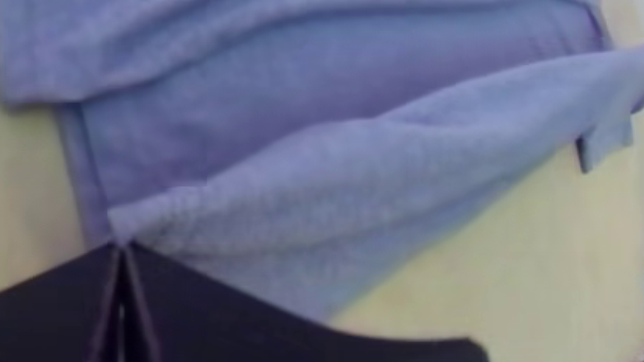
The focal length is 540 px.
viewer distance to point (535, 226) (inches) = 15.4
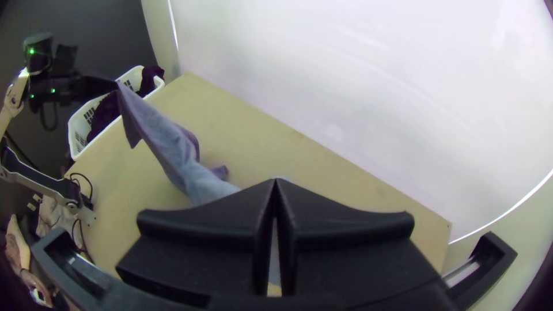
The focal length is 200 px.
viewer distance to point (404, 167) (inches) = 22.4
